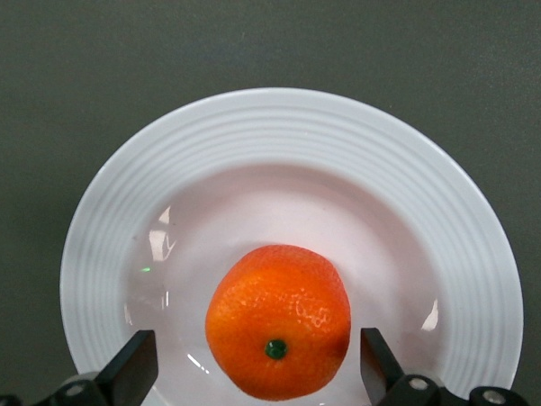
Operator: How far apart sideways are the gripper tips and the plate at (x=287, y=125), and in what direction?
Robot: 0.5 inches right.
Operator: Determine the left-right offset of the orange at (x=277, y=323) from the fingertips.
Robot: 0.3 inches right.
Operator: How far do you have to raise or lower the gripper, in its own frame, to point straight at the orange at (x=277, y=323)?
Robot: 0.9 inches up.
